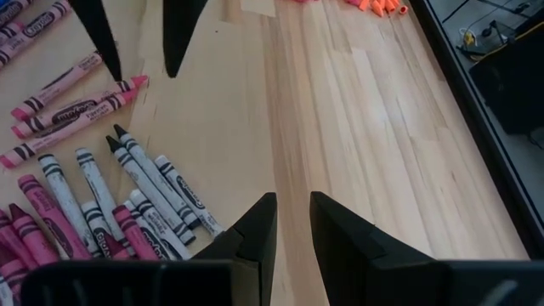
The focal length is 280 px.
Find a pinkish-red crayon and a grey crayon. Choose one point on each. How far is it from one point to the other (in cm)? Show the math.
Pinkish-red crayon: pixel (25, 225), depth ≈ 14.7 cm
Grey crayon: pixel (178, 204), depth ≈ 18.2 cm
Gap in the image plane ≈ 7.1 cm
Depth gap = 18.2 - 14.7 = 3.5 cm
Total distance = √(gap in the image plane² + depth gap²) = √(7.1² + 3.5²) = 7.9 cm
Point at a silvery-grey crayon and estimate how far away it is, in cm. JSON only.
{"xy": [167, 169], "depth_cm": 19.0}
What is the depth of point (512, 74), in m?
1.73
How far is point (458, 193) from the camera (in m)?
0.29
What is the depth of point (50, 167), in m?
0.17
